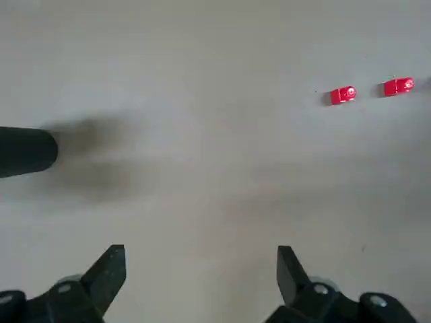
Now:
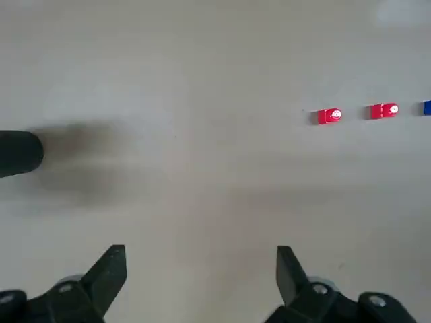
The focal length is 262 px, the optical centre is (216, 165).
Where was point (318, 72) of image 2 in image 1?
[328, 52]
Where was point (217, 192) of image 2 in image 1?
[233, 179]
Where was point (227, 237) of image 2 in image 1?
[246, 226]
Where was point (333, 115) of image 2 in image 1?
[347, 93]
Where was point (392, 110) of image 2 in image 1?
[407, 85]
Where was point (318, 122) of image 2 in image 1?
[331, 103]
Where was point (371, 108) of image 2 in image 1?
[384, 85]
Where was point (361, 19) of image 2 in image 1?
out of view
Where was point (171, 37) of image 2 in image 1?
[178, 26]
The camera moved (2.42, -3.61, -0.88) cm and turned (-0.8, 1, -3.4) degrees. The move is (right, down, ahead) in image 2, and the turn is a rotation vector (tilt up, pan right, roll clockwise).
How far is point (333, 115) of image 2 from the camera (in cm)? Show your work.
In image 1: (347, 93)
Lens distortion: small
Without the rotation = (347, 93) rotated by (0.8, -1, 3.4) degrees = (346, 97)
Parallax in y = 97 - 115 = -18 px
Pixels from centre = 97 - 165 = -68 px
Depth = (focal length * move down - pixels from centre * move ahead) / parallax = (262 * (-3.61) - (-68) * (-0.88)) / (-18) = (-945.82 - 59.84) / (-18) = -1005.66 / (-18) = 55.9 cm
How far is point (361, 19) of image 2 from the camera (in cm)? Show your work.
In image 1: out of view, so can't triangulate
Depth by eye ~ 58.9 cm
